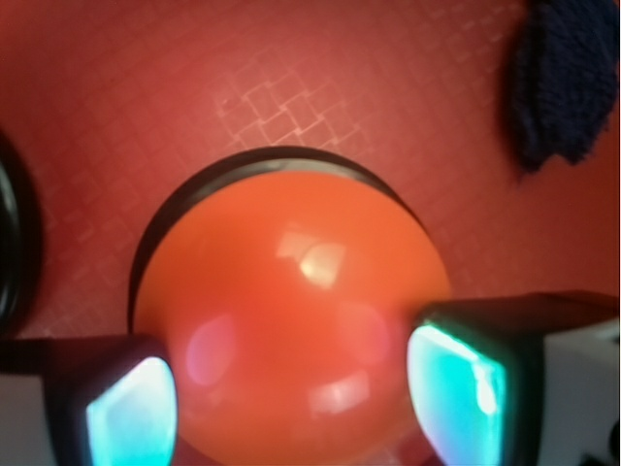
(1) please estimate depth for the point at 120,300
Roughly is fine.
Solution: I'd estimate 95 millimetres.
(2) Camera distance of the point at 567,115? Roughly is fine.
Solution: I'd say 87 millimetres.
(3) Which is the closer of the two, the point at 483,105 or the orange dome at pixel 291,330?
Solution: It's the orange dome at pixel 291,330.
